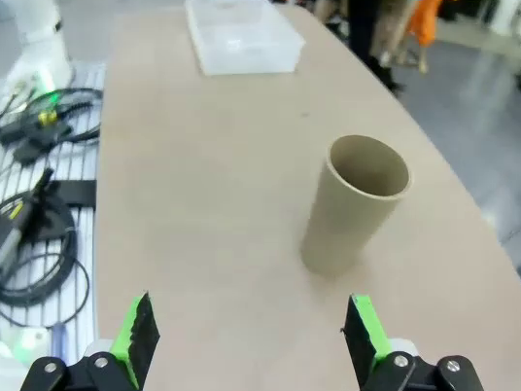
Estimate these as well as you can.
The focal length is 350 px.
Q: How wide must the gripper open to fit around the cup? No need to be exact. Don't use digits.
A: Seventy-one millimetres
